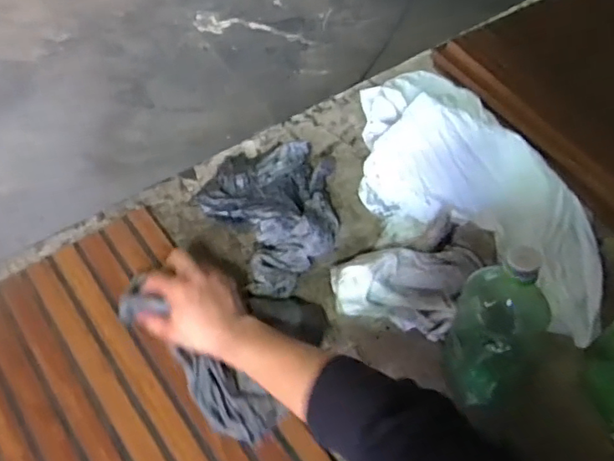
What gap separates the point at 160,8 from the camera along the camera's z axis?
232.1 centimetres

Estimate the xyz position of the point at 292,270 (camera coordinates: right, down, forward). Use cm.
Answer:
(-1.7, 4.8, 66.8)

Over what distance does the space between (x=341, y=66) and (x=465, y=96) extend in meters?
1.523

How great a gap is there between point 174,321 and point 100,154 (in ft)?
4.914

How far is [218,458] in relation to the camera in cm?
54.2

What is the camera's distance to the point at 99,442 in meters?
0.549

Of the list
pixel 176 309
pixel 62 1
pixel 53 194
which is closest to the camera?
pixel 176 309

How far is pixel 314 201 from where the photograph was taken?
0.667 meters

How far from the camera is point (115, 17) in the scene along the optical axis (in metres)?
2.270

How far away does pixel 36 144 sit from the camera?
1.839 m

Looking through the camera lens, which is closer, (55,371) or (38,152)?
(55,371)

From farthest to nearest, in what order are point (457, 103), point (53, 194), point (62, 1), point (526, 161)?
point (62, 1)
point (53, 194)
point (457, 103)
point (526, 161)

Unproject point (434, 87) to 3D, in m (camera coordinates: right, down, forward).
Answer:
(0.195, -0.218, 0.835)

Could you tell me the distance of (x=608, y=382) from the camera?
64.3cm

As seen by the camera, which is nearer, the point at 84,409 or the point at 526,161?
the point at 84,409

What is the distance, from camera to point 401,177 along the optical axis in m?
0.721

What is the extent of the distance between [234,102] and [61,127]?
59.1 centimetres

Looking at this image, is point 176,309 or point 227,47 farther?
point 227,47

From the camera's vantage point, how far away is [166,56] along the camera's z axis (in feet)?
6.788

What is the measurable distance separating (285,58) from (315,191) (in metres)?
1.527

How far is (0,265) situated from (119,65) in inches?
59.01

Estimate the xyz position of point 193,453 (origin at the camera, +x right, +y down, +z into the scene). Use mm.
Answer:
(-109, 215, 544)

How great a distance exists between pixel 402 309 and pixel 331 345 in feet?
0.301
